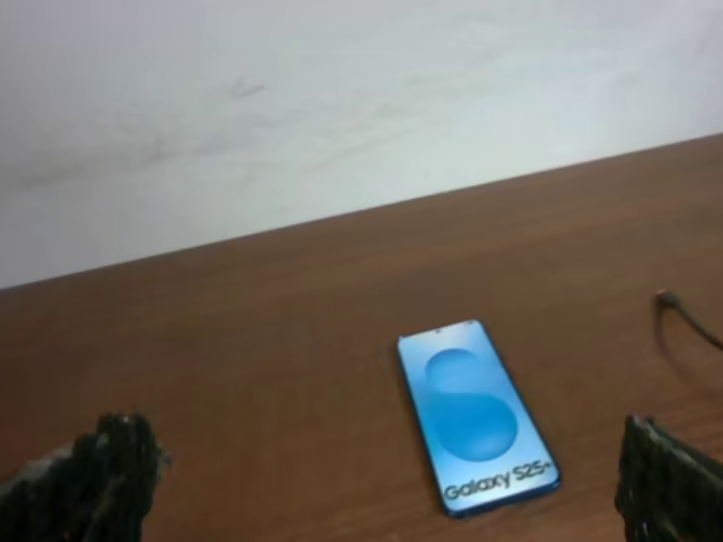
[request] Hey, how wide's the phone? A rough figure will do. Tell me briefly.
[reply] In reality, the phone is 0.07 metres wide.
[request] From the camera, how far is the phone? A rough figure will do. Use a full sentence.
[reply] By my estimate, the phone is 0.31 metres from the camera.
